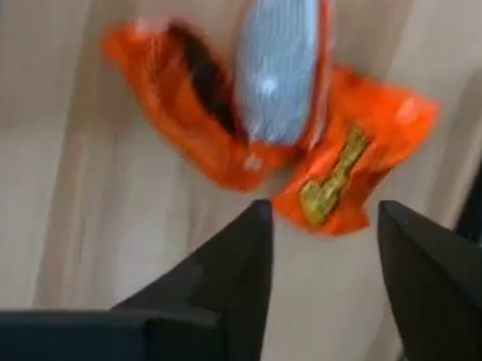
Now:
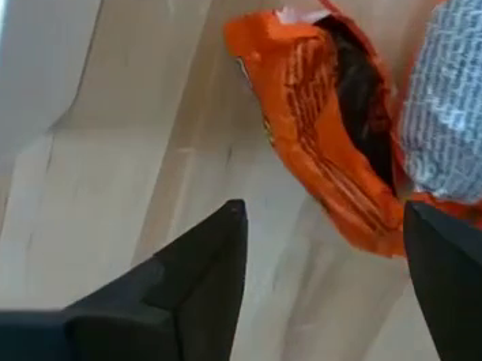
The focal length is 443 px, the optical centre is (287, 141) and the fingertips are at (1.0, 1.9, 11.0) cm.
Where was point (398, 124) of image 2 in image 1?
[234, 95]
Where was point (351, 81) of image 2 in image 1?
[198, 68]
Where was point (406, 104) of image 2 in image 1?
[237, 80]
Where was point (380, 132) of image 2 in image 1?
[224, 102]
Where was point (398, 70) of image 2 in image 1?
[230, 56]
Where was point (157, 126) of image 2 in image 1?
[54, 119]
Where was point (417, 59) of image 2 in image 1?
[239, 49]
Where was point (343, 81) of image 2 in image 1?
[192, 69]
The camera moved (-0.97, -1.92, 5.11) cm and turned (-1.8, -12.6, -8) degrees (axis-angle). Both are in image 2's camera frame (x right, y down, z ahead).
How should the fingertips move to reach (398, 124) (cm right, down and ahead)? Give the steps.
Same point in image 1: (234, 95)
Lens distortion: small
With the camera's turn undone = (234, 95) rotated by (1.8, 12.6, 8) degrees = (339, 81)
Shift in x = 339 - 398 = -59 px
Pixels from centre = 339 - 287 = 52 px
Depth = (focal length * move right - pixels from centre * move ahead) / shift = (443 * (-0.97) - 52 * 5.11) / (-59) = (-429.71 - 265.72) / (-59) = -695.43 / (-59) = 11.8 cm
Right of the camera = (x - centre x) * depth / focal length = (398 - 287) * 11.8 / 443 = 3.0 cm
Down from the camera = (y - centre y) * depth / focal length = (124 - 141) * 11.8 / 443 = -0.5 cm
Offset = (right, down, depth) - fingertips = (3.0, -0.5, 11.8) - (1.0, 1.9, 11.0) = (2.0, -2.4, 0.8) cm
Between the fingers? no
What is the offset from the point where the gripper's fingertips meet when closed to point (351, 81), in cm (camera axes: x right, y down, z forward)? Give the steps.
Same point in image 1: (198, 68)
Lens distortion: small
With the camera's turn undone = (198, 68) rotated by (1.8, 12.6, 8) degrees = (308, 50)
Shift in x = 308 - 351 = -43 px
Pixels from centre = 308 - 287 = 21 px
Depth = (focal length * move right - pixels from centre * move ahead) / shift = (443 * (-0.97) - 21 * 5.11) / (-43) = (-429.71 - 107.31) / (-43) = -537.02 / (-43) = 12.5 cm
Right of the camera = (x - centre x) * depth / focal length = (351 - 287) * 12.5 / 443 = 1.8 cm
Down from the camera = (y - centre y) * depth / focal length = (81 - 141) * 12.5 / 443 = -1.7 cm
Offset = (right, down, depth) - fingertips = (1.8, -1.7, 12.5) - (1.0, 1.9, 11.0) = (0.8, -3.6, 1.5) cm
Between the fingers? no
